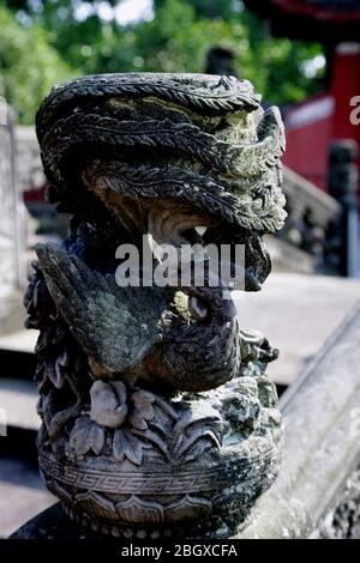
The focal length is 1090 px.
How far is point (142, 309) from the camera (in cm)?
98.4
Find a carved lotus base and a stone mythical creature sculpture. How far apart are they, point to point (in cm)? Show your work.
Carved lotus base: at (172, 465), depth ~ 95.9 cm
Stone mythical creature sculpture: at (155, 347), depth ~ 97.5 cm
Offset in the image plane ~ 10.3 cm
Depth offset = 97.5 - 95.9 = 1.6 cm
Straight-line distance = sqrt(offset in the image plane**2 + depth offset**2) = sqrt(10.3**2 + 1.6**2) = 10.4 cm
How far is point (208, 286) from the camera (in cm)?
96.4
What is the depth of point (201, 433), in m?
0.968
